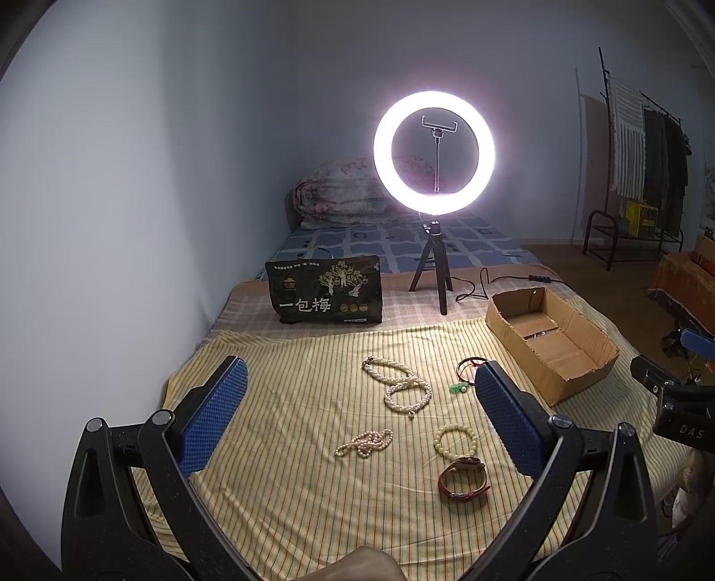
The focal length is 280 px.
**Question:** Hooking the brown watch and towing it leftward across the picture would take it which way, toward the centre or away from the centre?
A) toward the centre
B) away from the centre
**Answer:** A) toward the centre

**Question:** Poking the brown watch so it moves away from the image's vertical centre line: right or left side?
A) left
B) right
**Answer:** A) left

